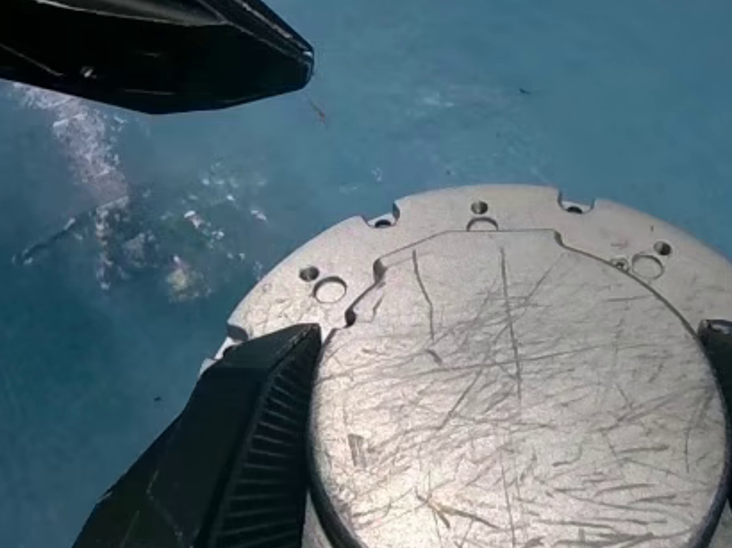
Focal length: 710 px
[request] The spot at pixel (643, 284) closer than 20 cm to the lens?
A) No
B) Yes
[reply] B
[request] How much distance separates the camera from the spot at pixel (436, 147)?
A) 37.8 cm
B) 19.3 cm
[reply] B
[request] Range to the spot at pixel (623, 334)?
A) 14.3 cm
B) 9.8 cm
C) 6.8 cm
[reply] B
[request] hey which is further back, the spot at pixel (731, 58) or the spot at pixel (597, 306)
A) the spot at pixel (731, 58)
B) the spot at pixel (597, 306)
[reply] A
